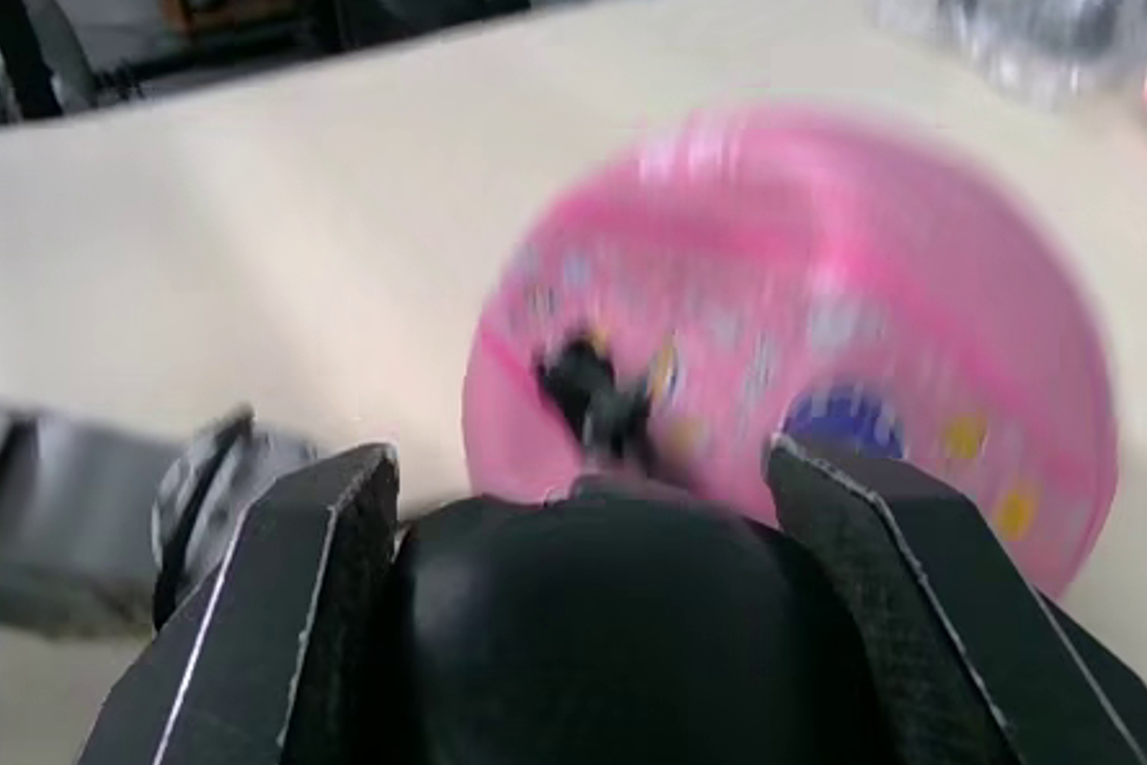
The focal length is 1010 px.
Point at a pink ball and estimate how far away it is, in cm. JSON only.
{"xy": [800, 274], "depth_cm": 23.2}
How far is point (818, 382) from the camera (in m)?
0.225
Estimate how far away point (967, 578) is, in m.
0.066
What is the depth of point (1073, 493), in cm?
24.5
